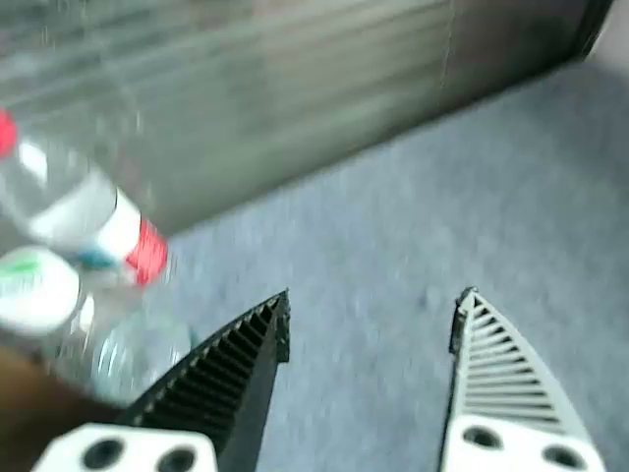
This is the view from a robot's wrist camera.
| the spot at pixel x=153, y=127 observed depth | 38.8 cm |
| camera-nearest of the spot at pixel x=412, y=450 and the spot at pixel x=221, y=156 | the spot at pixel x=412, y=450 |
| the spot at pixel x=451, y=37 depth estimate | 44.4 cm |
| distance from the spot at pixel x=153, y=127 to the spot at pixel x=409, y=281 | 26.4 cm |
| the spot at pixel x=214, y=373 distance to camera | 9.8 cm |
